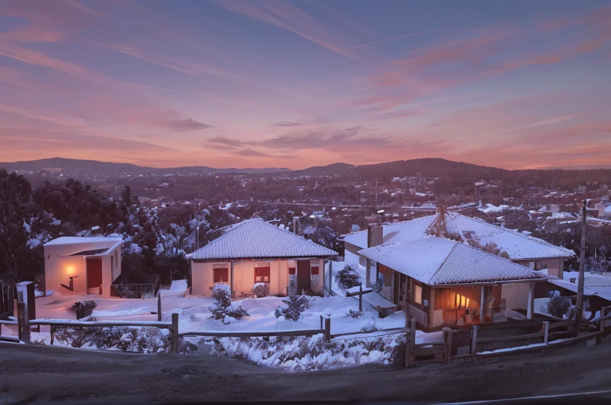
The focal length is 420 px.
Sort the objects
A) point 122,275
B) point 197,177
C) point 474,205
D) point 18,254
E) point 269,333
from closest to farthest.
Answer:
point 269,333 → point 18,254 → point 122,275 → point 474,205 → point 197,177

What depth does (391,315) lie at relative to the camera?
55.2 ft

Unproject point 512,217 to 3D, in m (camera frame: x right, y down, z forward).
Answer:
(22.30, 1.64, 44.91)

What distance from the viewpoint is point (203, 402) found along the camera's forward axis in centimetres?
759

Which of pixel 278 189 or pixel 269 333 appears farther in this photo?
pixel 278 189

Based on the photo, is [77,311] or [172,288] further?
[172,288]

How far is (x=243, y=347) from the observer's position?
11227mm

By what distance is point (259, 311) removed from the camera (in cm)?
1762

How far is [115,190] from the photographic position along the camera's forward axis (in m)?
45.2

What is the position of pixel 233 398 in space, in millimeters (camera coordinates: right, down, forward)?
(-1364, 3731, 7902)

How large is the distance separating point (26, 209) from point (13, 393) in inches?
1051

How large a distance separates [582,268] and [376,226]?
38.8ft

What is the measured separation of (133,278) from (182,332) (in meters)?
19.0

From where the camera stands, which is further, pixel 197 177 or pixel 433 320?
pixel 197 177

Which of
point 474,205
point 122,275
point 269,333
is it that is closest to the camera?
point 269,333

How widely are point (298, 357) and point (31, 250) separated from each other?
21.9m

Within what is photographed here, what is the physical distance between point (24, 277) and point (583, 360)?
25.8 m

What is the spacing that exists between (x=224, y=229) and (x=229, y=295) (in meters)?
16.0

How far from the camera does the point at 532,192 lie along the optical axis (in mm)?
53219

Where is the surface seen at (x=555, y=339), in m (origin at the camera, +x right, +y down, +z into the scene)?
(7.45, 4.10, 12.42)

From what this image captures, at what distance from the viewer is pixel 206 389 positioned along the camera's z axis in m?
8.27

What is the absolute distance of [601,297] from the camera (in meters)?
17.8

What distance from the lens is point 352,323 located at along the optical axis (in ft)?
51.2
